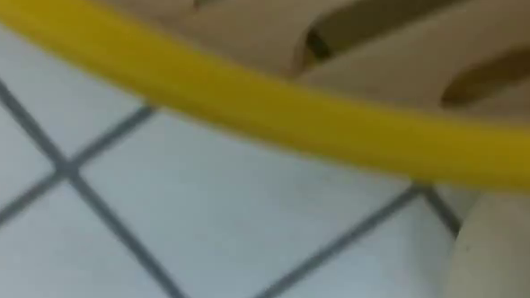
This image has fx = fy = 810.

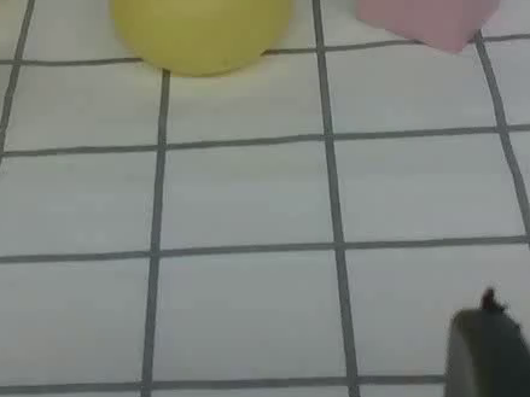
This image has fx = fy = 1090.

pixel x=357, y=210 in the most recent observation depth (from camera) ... 29.5 cm
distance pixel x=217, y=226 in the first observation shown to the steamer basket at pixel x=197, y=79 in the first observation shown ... 7.3 cm
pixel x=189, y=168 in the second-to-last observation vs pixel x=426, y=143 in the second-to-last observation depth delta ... 6.8 cm
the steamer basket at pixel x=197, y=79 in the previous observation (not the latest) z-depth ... 7.7 cm
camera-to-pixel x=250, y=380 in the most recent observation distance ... 26.1 cm
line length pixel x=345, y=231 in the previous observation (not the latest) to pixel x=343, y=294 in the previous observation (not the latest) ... 1.2 cm
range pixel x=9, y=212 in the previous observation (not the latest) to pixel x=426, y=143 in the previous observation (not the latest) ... 9.4 cm
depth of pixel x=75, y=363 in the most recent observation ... 26.6 cm
